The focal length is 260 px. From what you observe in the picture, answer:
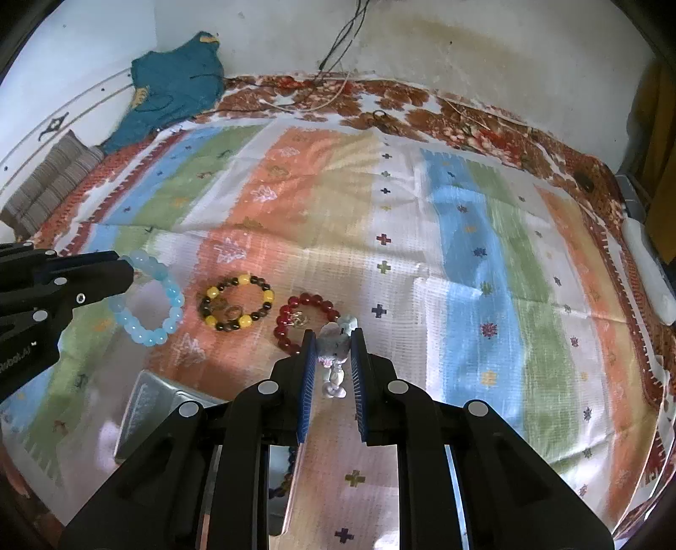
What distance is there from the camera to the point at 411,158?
477mm

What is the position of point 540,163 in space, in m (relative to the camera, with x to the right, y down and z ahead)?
(0.622, -0.346, 0.558)

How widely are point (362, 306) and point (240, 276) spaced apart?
14.5cm

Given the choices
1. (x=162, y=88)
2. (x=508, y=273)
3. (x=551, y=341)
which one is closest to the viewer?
(x=551, y=341)

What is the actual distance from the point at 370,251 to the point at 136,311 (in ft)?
0.976

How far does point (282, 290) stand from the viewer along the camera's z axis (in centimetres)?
28.6

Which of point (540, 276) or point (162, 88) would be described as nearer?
point (540, 276)

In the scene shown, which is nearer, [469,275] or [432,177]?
[469,275]

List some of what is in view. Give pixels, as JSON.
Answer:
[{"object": "stained white wall", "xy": [465, 47]}]

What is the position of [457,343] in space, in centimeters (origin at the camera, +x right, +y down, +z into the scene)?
(13.1, 7.3, 25.7)

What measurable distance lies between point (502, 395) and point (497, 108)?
3.014 ft

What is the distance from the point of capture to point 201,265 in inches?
11.48

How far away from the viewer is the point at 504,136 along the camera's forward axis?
1.939ft

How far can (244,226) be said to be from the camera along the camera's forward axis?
338mm

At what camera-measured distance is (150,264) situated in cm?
12.3

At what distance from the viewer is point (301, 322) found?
10.36 inches

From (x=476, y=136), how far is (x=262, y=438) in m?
0.817

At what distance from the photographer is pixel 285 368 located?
0.296ft
